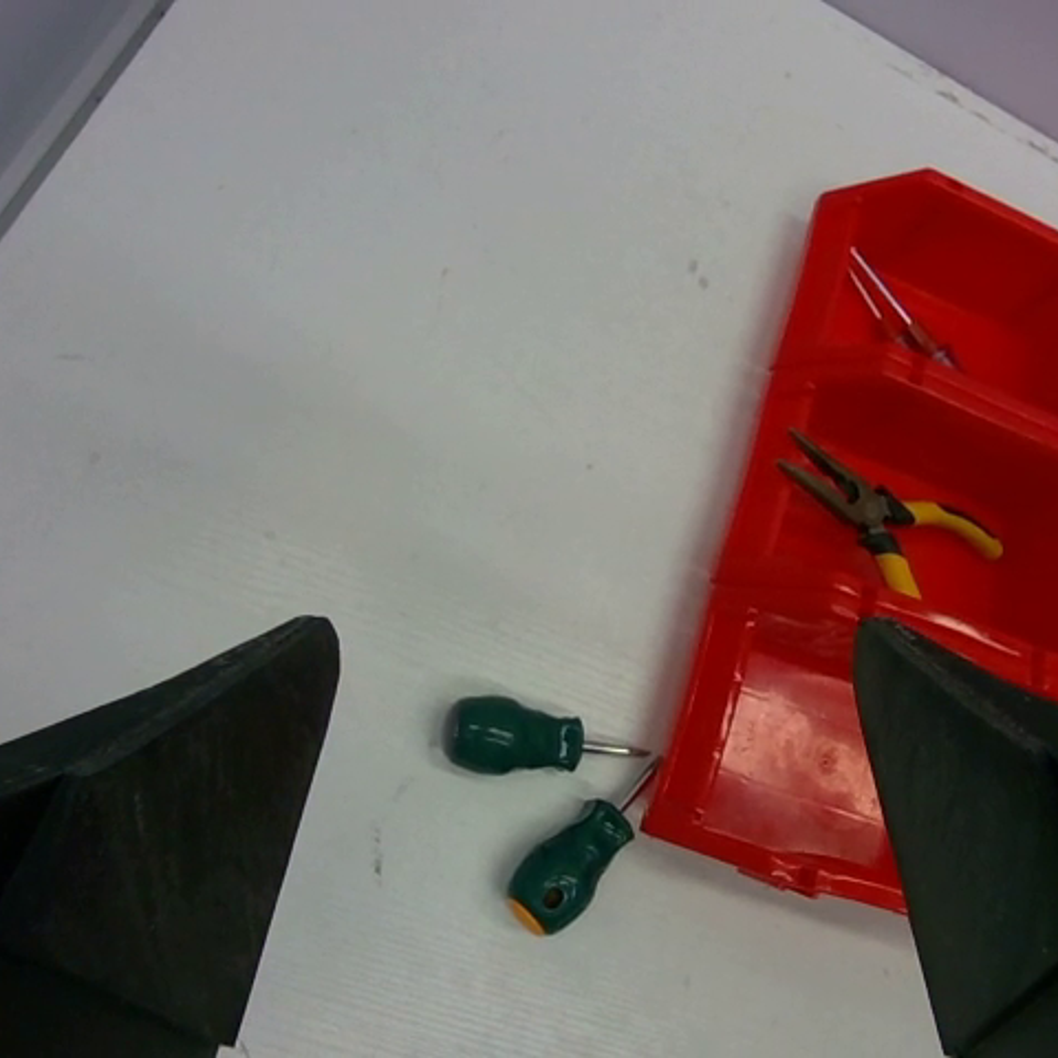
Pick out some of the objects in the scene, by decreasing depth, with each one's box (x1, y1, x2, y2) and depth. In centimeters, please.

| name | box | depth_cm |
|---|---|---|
| thin metal tool | [851, 247, 961, 370] | 49.9 |
| yellow and black pliers | [778, 430, 1003, 597] | 42.6 |
| green screwdriver | [443, 697, 648, 774] | 35.8 |
| green screwdriver | [507, 758, 661, 937] | 35.2 |

